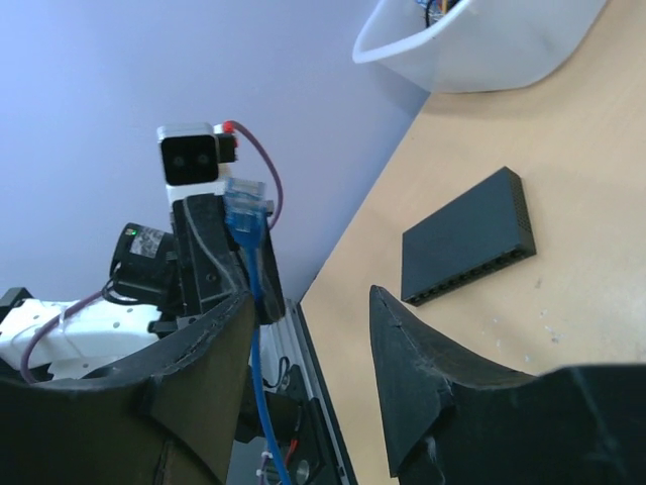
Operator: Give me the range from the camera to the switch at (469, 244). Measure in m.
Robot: 0.407m
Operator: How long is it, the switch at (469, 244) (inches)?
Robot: 6.2in
